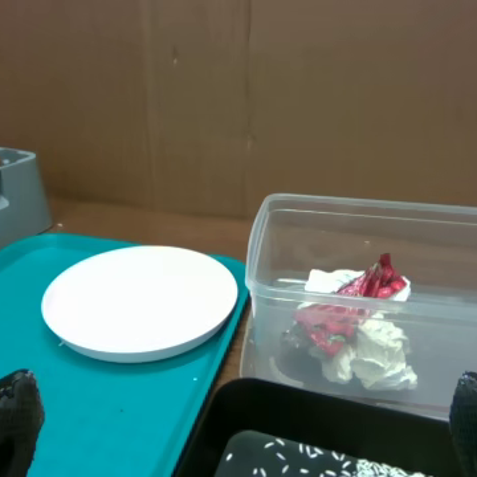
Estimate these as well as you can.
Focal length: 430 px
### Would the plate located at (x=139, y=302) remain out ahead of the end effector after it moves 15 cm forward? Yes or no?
Yes.

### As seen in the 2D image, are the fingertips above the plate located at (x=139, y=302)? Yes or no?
No.

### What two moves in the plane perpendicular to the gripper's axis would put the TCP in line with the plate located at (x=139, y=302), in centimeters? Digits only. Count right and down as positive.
-10.6, 16.8

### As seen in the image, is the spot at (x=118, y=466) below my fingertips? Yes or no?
Yes.

